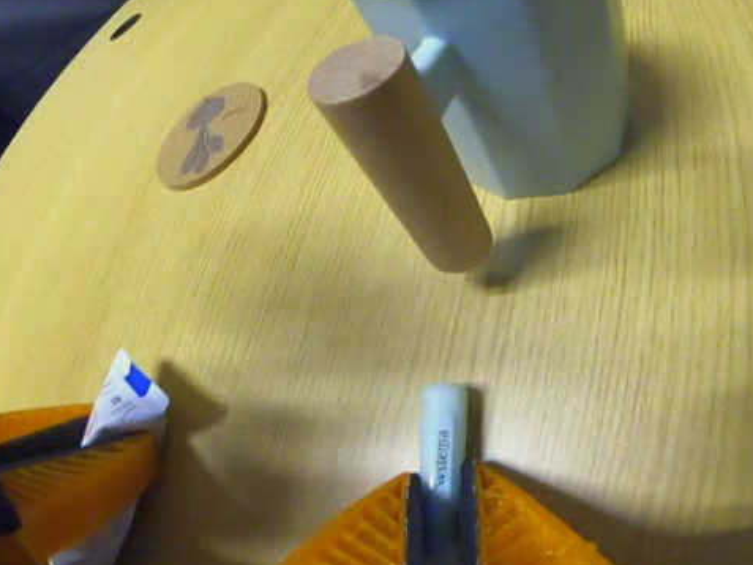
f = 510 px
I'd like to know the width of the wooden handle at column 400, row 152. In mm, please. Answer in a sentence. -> For the wooden handle at column 400, row 152, the width is 20 millimeters.
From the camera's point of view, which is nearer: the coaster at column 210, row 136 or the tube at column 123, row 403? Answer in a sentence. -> Of the coaster at column 210, row 136 and the tube at column 123, row 403, nearest the camera position is the tube.
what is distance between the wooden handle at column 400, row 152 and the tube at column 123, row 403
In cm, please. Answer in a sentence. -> Measured in 3D, the distance from the wooden handle at column 400, row 152 to the tube at column 123, row 403 is 16.6 centimeters.
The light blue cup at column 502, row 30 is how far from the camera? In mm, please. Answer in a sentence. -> Measured from the camera, the light blue cup at column 502, row 30 is 107 millimeters away.
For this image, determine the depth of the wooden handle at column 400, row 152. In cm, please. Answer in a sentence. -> The wooden handle at column 400, row 152 sits 10.2 centimeters from the camera.
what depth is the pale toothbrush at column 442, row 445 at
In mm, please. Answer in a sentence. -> The pale toothbrush at column 442, row 445 appears at a camera distance of 139 millimeters.
